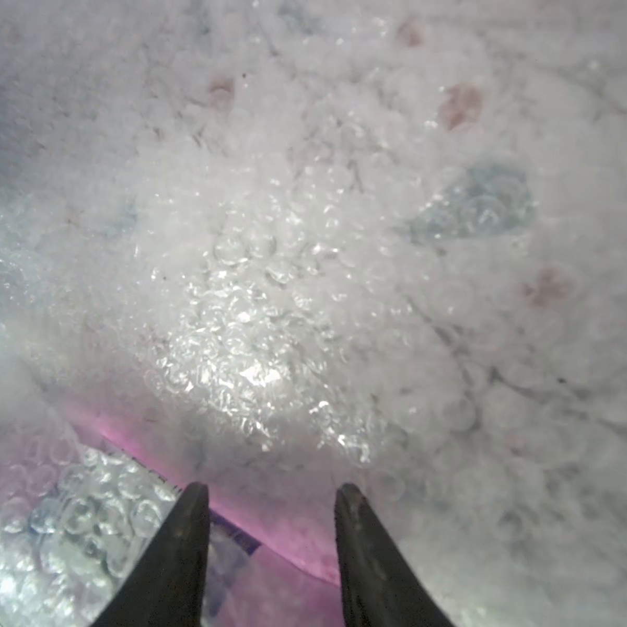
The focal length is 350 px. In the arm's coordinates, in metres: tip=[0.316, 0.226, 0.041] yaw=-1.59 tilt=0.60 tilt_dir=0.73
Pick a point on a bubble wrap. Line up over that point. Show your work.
Bubble wrap: at (339, 242)
Where the gripper would land: (308, 463)
Gap right in the image ~ 0.011 m
Gap up in the image ~ 0.069 m
Image right, in the arm's axes = (cos(yaw), sin(yaw)) = (cos(-1.59), sin(-1.59)) = (-0.019, -1.000)
Image up, in the arm's axes = (-sin(yaw), cos(yaw)) = (1.000, -0.019)
Move = gap right * image right + gap up * image up = 0.011 * (-0.019, -1.000) + 0.069 * (1.000, -0.019) = (0.069, -0.012) m
Target = tip + move = (0.316, 0.226) + (0.069, -0.012) = (0.385, 0.214) m
Distance to move = sqrt(0.069**2 + (-0.012)**2) = 0.070 m
Lined up before moving (within 0.02 m)? 0.070 >= 0.02, so no
